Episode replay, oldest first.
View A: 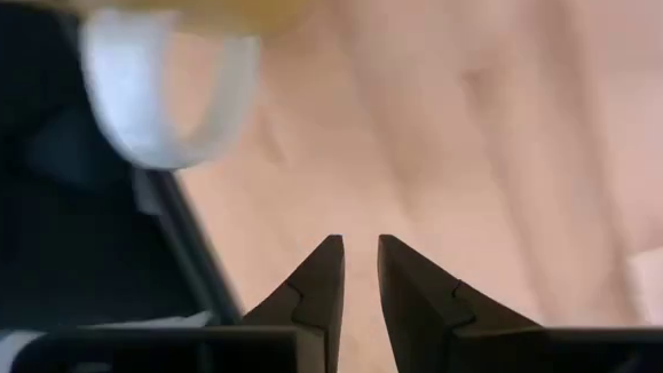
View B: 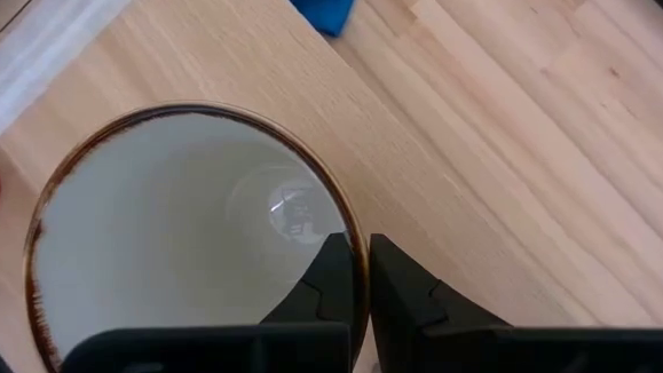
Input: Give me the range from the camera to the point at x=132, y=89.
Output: ~233 millimetres
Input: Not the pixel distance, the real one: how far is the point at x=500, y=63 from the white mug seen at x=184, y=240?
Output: ~326 millimetres
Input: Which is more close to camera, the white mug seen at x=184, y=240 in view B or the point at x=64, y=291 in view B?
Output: the point at x=64, y=291 in view B
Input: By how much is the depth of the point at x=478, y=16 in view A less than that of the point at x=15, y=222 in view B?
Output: 250 millimetres
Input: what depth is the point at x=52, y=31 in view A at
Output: ~193 millimetres
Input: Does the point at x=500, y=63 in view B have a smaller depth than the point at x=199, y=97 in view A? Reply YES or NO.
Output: NO
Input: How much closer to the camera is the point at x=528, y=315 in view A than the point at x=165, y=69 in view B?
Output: 34 millimetres
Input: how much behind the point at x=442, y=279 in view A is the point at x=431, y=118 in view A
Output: ~103 millimetres
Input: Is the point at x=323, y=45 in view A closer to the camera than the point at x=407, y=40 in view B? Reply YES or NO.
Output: YES
